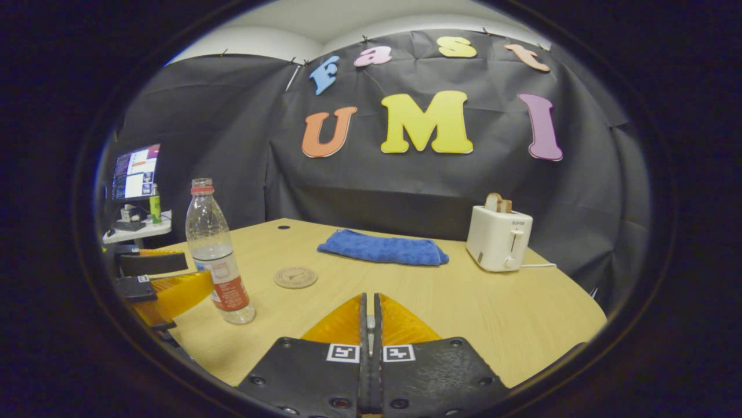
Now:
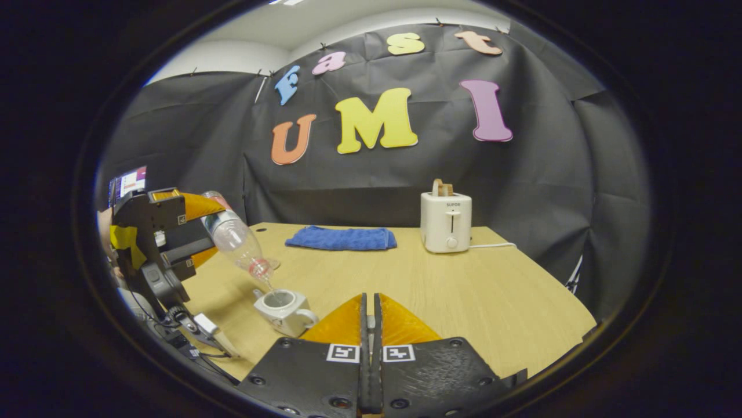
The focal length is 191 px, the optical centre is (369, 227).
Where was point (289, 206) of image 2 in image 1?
[316, 203]
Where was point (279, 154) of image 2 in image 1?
[311, 146]
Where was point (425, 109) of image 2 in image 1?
[481, 117]
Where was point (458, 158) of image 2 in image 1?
[511, 172]
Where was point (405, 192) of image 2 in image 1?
[453, 202]
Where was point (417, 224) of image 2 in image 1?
[464, 238]
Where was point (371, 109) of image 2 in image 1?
[423, 109]
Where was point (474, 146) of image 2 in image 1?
[527, 161]
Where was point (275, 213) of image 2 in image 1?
[298, 209]
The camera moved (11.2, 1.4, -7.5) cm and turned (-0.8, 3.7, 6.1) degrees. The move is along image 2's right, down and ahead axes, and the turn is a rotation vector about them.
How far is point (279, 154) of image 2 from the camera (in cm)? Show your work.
Match in image 1: (311, 146)
Lens distortion: too large to triangulate
Depth ≈ 102.7 cm
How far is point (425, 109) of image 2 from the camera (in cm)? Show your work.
Match in image 1: (481, 117)
Lens distortion: too large to triangulate
Depth ≈ 60.3 cm
